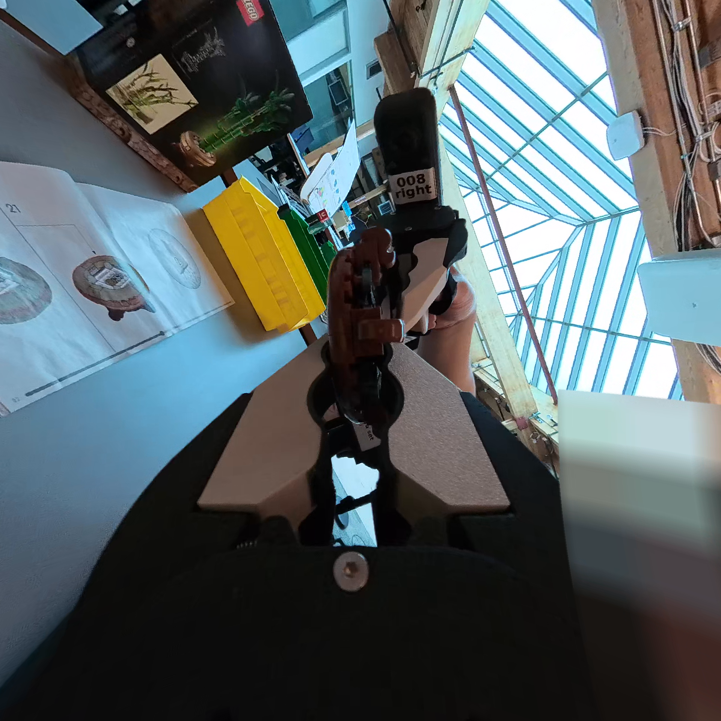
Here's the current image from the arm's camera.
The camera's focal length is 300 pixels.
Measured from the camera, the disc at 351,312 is 4.5 inches away.
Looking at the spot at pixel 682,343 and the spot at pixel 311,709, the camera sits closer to the spot at pixel 311,709.
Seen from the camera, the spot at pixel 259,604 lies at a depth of 1.8 inches.
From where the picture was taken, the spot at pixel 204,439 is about 3.1 inches away.
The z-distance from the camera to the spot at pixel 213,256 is 21.4 inches.
